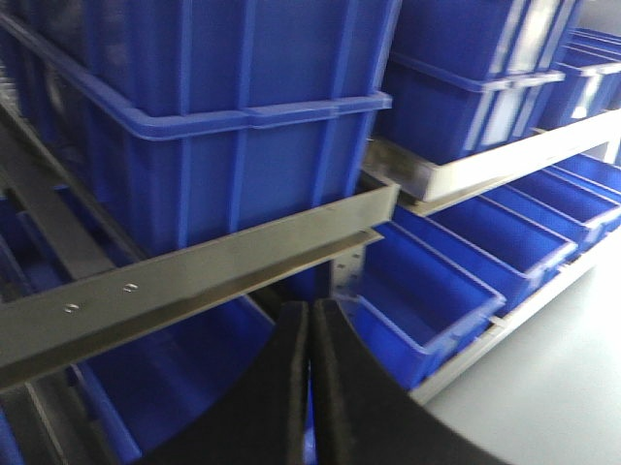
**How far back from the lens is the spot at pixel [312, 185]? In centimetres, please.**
63.8 centimetres

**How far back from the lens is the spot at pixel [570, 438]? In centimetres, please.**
132.4 centimetres

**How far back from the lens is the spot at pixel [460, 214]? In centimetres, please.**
178.1 centimetres

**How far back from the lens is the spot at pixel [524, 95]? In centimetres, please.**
96.7 centimetres

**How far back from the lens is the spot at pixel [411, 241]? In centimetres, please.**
141.1 centimetres

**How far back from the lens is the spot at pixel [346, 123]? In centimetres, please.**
62.2 centimetres

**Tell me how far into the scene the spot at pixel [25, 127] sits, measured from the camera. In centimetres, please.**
75.5 centimetres

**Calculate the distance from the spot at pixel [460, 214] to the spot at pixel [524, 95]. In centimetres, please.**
85.7 centimetres

